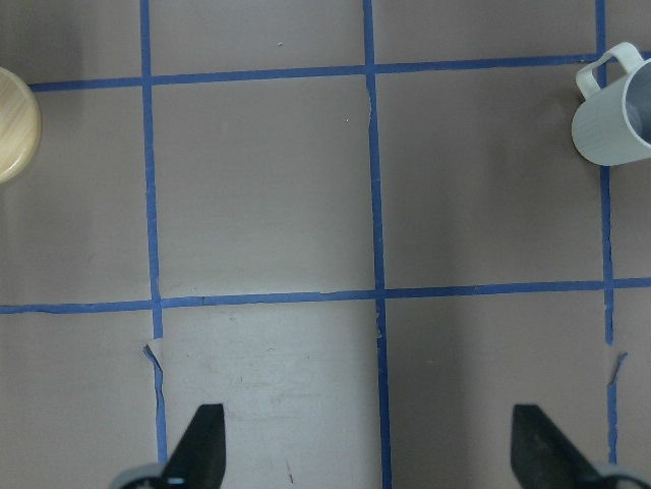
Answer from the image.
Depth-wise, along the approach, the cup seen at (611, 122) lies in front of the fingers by 27.8 centimetres.
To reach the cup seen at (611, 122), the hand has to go right.
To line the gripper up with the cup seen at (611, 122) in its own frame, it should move 23.8 centimetres to the right and 13.7 centimetres up.
